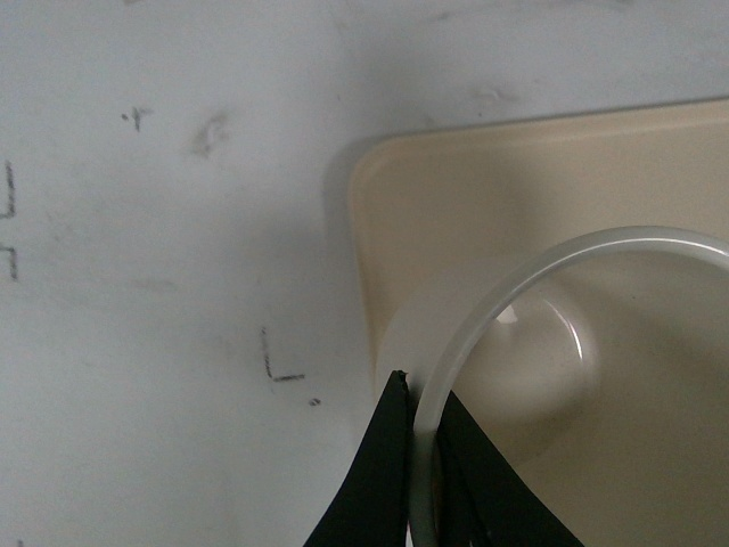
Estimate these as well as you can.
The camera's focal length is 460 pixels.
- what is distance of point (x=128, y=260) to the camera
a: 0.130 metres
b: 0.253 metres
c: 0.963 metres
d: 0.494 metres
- b
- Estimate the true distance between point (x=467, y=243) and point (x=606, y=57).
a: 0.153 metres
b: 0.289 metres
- a
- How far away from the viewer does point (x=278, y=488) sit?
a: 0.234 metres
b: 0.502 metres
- a
